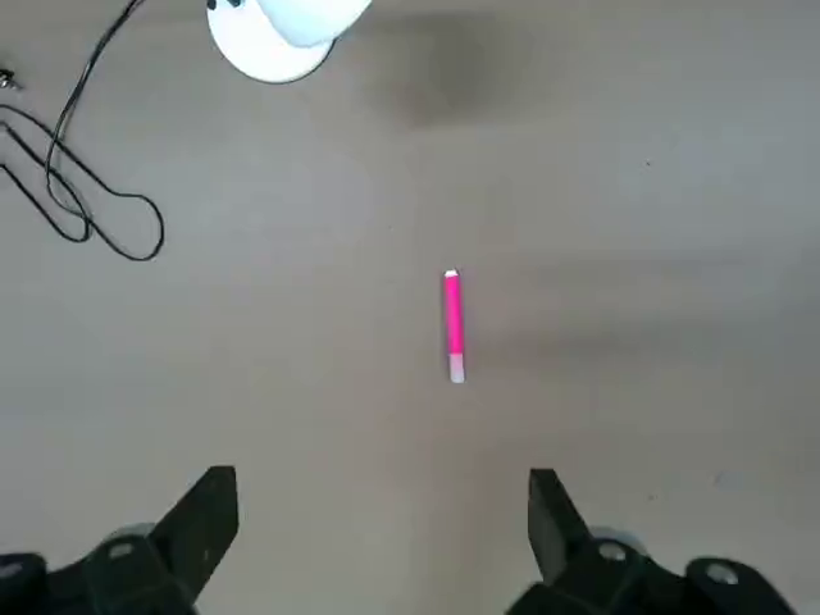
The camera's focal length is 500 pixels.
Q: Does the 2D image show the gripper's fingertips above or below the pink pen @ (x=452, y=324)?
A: The gripper's fingertips appear below the pink pen @ (x=452, y=324) in the 2D image.
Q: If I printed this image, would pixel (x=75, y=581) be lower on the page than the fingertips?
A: Yes.
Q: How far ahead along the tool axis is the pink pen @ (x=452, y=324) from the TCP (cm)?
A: 43.1cm ahead.
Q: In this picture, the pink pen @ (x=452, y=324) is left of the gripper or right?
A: It's right for the pink pen @ (x=452, y=324).
